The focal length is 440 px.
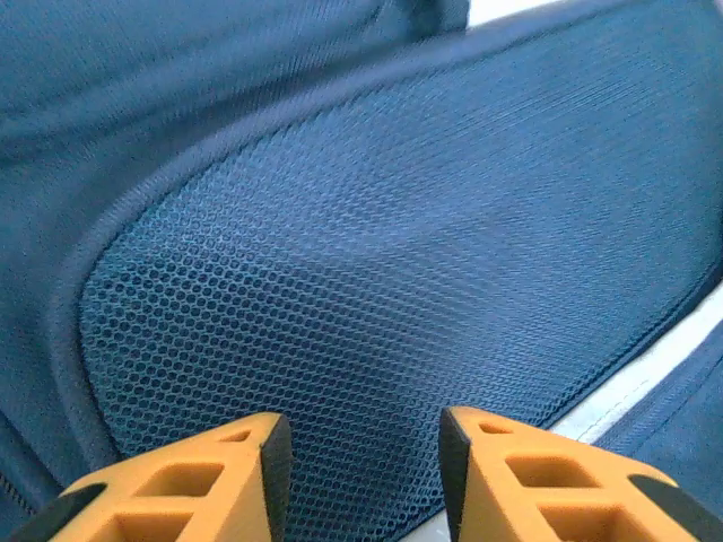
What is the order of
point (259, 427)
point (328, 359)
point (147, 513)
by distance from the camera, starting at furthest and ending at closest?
point (328, 359) > point (259, 427) > point (147, 513)

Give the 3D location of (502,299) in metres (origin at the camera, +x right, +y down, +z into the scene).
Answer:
(0.043, 0.009, 0.129)

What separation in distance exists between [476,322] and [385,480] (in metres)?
0.05

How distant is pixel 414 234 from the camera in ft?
0.38

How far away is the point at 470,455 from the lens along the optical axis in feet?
0.23

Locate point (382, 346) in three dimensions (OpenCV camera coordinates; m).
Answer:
(0.007, 0.020, 0.114)

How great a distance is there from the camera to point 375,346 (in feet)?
0.37

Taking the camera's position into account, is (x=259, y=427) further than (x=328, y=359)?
No

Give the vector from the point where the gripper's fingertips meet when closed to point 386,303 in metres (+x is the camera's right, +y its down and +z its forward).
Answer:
(0.007, -0.025, 0.020)

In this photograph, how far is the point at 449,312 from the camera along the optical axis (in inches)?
4.79

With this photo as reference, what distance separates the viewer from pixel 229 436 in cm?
8.0

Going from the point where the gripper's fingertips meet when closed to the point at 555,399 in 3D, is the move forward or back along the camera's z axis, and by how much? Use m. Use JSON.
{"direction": "forward", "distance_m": 0.043}

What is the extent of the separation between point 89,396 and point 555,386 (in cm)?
12.7

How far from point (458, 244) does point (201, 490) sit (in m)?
0.09

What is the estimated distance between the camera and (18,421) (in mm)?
91

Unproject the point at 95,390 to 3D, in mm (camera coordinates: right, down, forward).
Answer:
(-55, 26, 92)

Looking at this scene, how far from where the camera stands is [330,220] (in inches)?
4.27

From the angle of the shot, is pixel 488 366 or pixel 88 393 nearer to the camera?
pixel 88 393

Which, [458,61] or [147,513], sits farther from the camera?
[458,61]

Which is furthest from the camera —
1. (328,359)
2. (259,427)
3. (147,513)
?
(328,359)

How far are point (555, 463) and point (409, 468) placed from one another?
53 mm

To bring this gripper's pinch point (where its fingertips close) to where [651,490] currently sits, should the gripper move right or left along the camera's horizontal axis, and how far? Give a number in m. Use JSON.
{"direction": "right", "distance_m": 0.039}

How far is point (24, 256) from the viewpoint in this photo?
0.09 m

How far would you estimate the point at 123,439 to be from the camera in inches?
3.66

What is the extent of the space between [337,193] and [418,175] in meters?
0.02

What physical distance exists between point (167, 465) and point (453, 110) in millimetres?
110

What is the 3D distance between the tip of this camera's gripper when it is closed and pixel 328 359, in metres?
0.02
